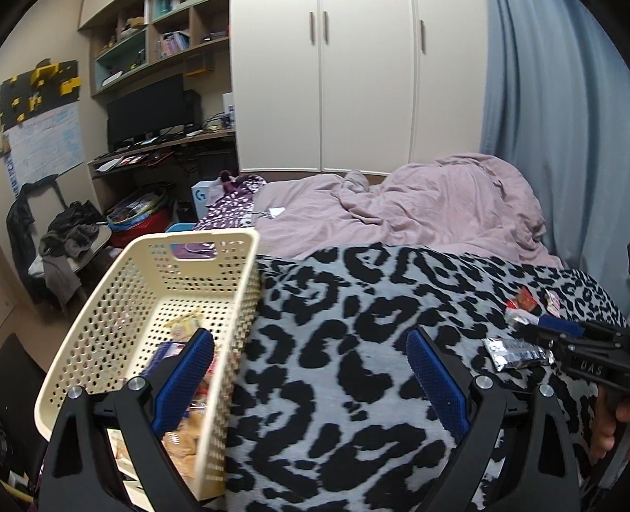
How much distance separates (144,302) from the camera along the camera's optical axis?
0.968 ft

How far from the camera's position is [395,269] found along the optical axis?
311mm

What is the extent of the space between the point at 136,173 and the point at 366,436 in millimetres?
2591

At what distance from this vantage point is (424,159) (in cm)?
113.5

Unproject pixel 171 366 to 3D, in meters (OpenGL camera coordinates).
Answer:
(-0.053, -0.040, -0.075)

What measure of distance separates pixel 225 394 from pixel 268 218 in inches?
32.74

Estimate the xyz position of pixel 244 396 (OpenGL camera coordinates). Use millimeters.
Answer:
(-57, -114, -175)

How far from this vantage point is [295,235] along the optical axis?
64.7 centimetres

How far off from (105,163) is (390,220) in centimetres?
203.7

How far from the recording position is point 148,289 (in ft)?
1.008

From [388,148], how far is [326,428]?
123.7 centimetres

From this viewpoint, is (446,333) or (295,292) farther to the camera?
(295,292)

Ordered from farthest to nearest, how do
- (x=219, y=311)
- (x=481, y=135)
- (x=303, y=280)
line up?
(x=481, y=135) → (x=219, y=311) → (x=303, y=280)

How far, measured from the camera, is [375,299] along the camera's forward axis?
10.55 inches

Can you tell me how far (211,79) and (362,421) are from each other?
198.9 centimetres

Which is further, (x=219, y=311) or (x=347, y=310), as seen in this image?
(x=219, y=311)

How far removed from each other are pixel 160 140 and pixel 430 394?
5.984ft

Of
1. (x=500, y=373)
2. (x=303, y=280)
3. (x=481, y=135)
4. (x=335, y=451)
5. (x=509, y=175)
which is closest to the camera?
(x=335, y=451)

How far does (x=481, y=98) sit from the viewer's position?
0.868 m

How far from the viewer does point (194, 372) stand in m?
0.085

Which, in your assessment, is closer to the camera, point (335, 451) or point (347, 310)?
point (335, 451)

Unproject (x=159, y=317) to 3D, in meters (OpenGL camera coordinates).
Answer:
(-0.227, -0.088, -0.307)

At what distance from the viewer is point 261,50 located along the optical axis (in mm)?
900
